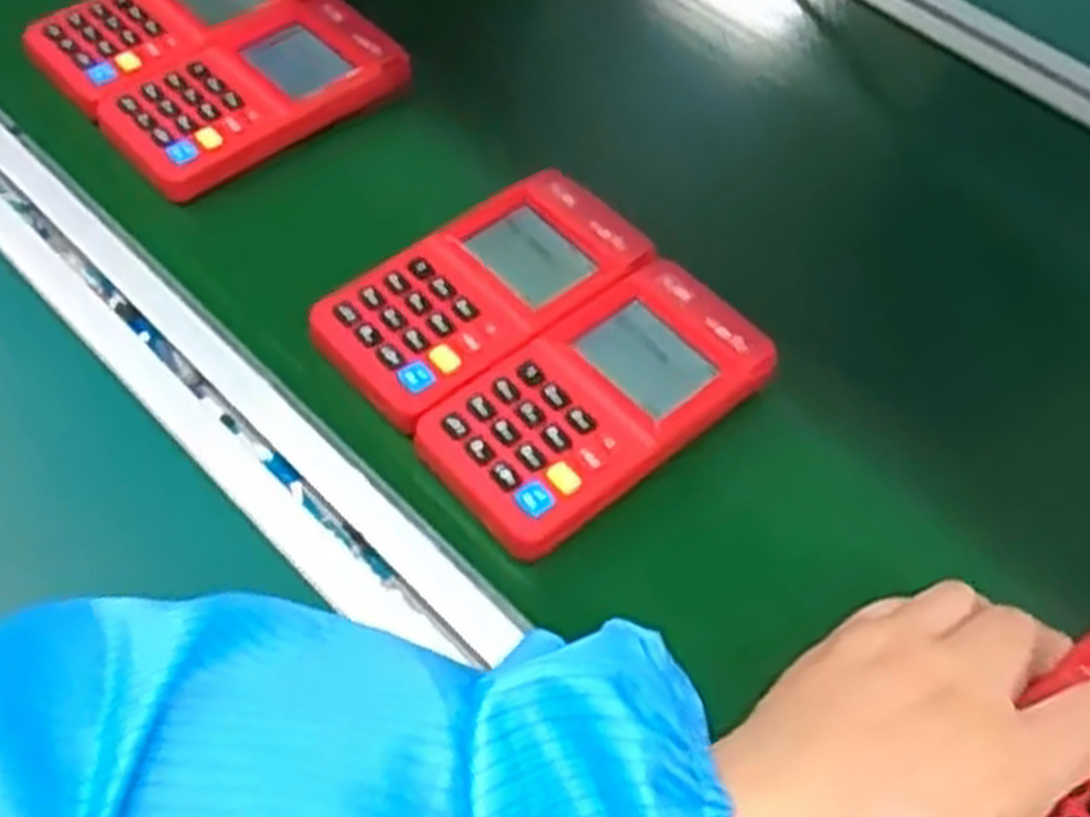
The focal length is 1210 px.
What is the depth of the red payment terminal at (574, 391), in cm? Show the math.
Endpoints: (463, 506), (725, 302)
Physical size ≈ 12.8 cm
Size in the image = √((725 - 463)² + (506 - 302)²) = 332 px
Distance from the camera = focal length · physical size / size in the image = 1210 · 12.8 / 332 = 46.7 cm
